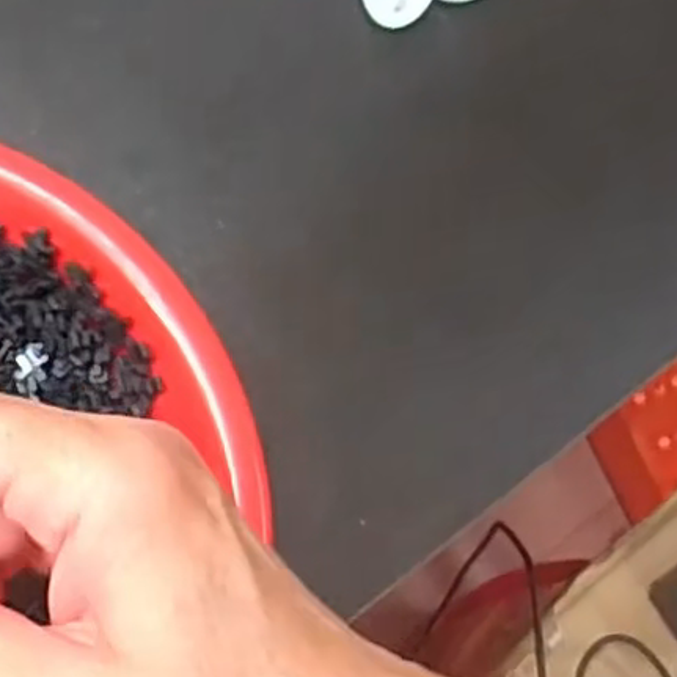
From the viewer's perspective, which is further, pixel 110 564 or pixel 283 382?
pixel 283 382

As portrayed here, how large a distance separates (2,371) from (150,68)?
4.51 inches

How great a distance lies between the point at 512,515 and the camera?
1.201 metres

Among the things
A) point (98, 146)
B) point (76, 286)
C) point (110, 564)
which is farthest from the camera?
point (98, 146)

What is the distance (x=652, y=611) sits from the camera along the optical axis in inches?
29.69

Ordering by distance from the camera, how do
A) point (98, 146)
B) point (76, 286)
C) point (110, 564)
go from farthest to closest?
1. point (98, 146)
2. point (76, 286)
3. point (110, 564)

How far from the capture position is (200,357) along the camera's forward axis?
0.280 meters

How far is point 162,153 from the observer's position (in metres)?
0.323

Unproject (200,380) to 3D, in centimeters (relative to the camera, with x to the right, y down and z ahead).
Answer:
(-3.8, 1.2, 27.9)

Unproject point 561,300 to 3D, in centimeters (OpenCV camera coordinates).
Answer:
(6.9, -1.0, 34.0)

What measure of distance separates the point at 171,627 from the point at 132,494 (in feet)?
0.080

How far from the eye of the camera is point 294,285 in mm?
316

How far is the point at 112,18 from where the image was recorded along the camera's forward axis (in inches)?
13.22

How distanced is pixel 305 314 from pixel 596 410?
0.095m

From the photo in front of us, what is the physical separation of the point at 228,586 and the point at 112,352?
0.119 m

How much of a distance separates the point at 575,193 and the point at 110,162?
149 millimetres

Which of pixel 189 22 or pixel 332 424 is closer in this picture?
pixel 332 424

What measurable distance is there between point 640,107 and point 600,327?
0.250 feet

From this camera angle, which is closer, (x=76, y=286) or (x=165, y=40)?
(x=76, y=286)

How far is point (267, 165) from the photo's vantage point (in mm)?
331

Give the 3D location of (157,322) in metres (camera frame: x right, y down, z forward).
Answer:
(-0.050, -0.004, 0.282)

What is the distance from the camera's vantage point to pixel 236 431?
276mm

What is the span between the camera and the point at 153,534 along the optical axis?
0.568 feet
